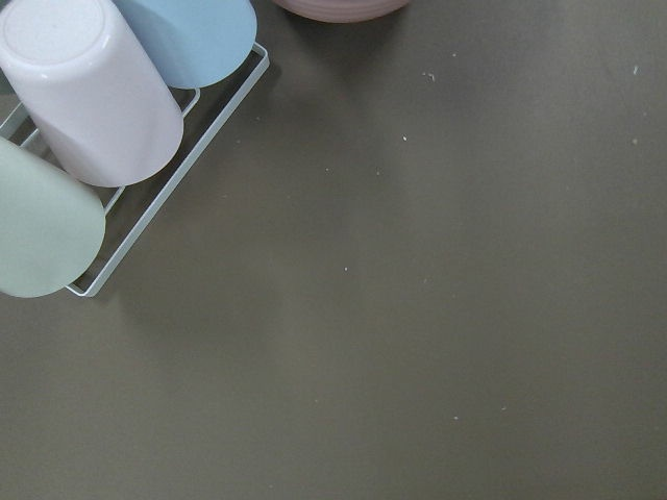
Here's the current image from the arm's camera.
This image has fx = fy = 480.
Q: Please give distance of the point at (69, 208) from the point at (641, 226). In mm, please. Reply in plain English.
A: The point at (69, 208) and the point at (641, 226) sit about 394 millimeters from each other.
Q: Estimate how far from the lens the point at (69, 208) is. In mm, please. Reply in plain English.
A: In this image, the depth of the point at (69, 208) is roughly 254 millimeters.
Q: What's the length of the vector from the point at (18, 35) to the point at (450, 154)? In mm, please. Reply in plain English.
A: A straight line from the point at (18, 35) to the point at (450, 154) would be 284 millimeters long.
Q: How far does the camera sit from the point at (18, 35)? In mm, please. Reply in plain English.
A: The estimated depth of the point at (18, 35) from the camera is 213 millimeters.
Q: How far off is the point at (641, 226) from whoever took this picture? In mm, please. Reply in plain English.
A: Along the camera's viewing axis, the point at (641, 226) is 373 millimeters out.
